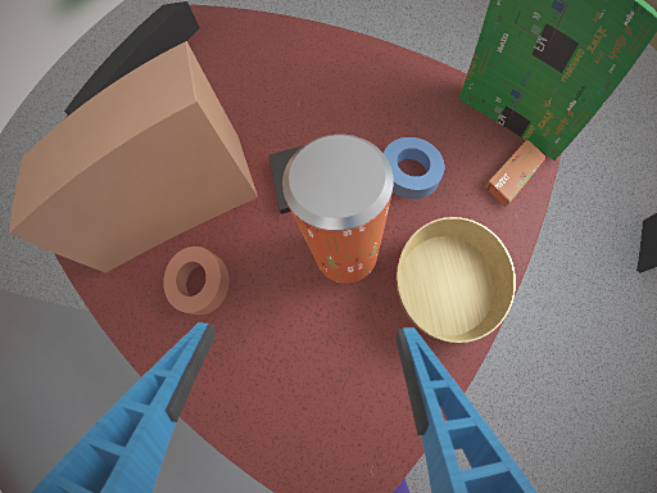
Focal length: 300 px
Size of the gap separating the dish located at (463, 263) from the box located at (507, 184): 5.5 cm
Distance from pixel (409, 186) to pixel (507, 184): 10.3 cm
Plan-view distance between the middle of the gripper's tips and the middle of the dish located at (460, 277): 10.7 cm
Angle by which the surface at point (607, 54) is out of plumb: 0 degrees
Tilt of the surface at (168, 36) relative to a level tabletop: 90 degrees
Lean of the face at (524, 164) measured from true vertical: 90 degrees
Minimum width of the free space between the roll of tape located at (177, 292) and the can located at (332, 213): 8.2 cm
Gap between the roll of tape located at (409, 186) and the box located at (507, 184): 4.7 cm
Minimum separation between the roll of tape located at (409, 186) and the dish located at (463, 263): 3.6 cm
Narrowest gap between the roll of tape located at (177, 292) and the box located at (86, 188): 2.8 cm
